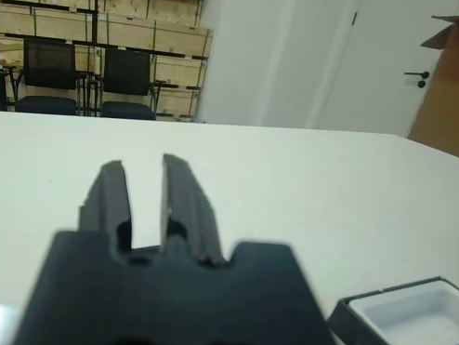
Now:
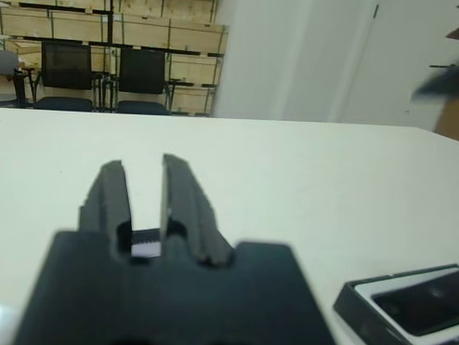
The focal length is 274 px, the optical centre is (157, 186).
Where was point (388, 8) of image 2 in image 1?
[366, 17]
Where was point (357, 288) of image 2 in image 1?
[351, 304]
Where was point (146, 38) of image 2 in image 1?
[131, 39]
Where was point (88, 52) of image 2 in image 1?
[72, 51]
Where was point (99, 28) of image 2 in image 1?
[84, 27]
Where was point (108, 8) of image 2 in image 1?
[92, 8]
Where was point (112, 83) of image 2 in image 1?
[97, 83]
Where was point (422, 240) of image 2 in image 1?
[404, 249]
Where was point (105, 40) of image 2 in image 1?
[89, 39]
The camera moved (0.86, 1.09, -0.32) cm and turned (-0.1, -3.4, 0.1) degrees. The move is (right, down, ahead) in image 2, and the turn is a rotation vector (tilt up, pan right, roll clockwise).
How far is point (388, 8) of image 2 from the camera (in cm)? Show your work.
Same point in image 1: (366, 17)
Lens distortion: too large to triangulate
Estimated depth ≈ 249.8 cm
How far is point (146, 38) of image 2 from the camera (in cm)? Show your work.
Same point in image 1: (131, 39)
Lens distortion: small
With the camera's turn undone = (131, 39) rotated by (0.1, 3.4, -0.1) degrees = (147, 39)
Shift in x = 147 − 146 = 1 px, too small to triangulate
Estimated depth ≈ 295.9 cm
